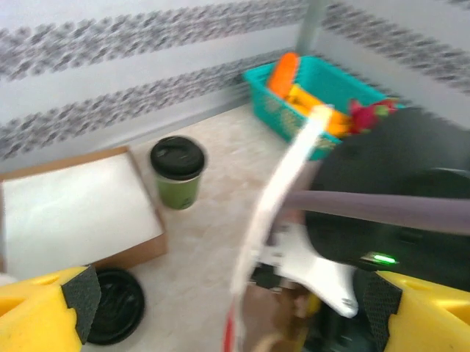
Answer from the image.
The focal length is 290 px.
Measured from the camera, what are the coordinates of the black lid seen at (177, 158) along x right, y down, z forward? Please use inches.
Answer: (-3.1, -1.2, 16.9)
